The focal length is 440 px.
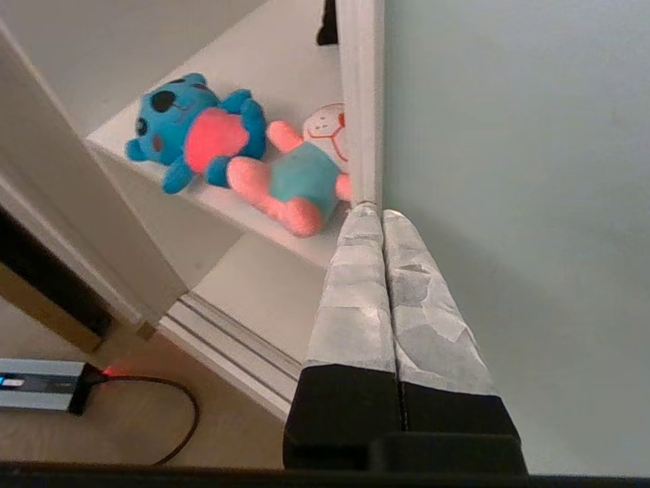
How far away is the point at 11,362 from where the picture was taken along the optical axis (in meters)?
1.002

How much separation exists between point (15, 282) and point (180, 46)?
52.5cm

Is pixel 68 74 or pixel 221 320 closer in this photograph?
pixel 68 74

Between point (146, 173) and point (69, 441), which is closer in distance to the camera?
point (146, 173)

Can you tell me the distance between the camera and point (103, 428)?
0.946 metres

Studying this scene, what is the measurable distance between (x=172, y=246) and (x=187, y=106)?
0.447 m

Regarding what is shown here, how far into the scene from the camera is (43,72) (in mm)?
560

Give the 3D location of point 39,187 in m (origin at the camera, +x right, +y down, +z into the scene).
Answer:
(-0.418, -0.083, 0.647)

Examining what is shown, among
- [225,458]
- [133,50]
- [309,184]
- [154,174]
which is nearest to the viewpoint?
[309,184]

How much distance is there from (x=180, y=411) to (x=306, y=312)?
348 millimetres

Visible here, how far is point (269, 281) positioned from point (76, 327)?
43.6 centimetres

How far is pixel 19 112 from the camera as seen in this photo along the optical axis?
57.8 centimetres

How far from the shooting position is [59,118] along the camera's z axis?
620 mm

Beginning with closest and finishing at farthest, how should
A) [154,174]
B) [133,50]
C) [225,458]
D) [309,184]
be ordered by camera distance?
[309,184] → [154,174] → [133,50] → [225,458]

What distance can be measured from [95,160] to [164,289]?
36.5 cm

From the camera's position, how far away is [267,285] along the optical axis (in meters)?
1.025

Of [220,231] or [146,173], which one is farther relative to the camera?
[220,231]

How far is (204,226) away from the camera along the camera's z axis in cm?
95.5

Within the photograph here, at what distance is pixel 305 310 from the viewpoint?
97.7 cm

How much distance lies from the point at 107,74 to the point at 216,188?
10.13 inches

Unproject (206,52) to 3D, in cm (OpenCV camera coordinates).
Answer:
(-19.4, -31.6, 72.5)

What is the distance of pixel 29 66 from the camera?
550mm

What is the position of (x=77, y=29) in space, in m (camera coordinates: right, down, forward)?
(-0.320, -0.277, 0.569)
